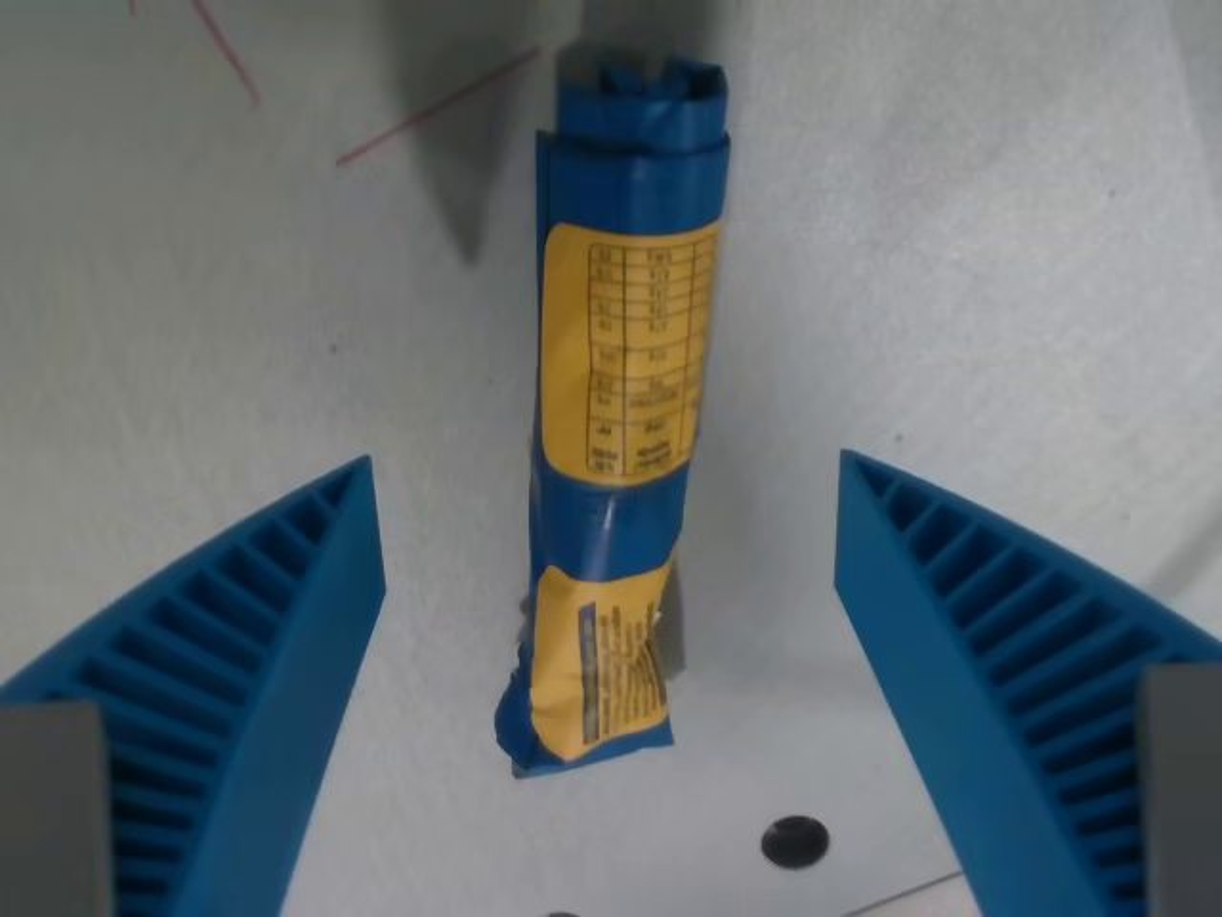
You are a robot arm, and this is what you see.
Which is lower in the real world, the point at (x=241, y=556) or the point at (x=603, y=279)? point at (x=603, y=279)
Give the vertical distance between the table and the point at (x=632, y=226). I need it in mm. 34
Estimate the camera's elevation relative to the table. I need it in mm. 234
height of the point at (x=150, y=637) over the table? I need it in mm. 143
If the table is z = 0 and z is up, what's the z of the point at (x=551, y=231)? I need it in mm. 24
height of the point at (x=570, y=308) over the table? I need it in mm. 29
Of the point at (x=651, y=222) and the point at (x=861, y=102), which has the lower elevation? point at (x=861, y=102)
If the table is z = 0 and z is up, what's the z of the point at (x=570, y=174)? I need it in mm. 27
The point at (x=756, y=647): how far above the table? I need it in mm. 0
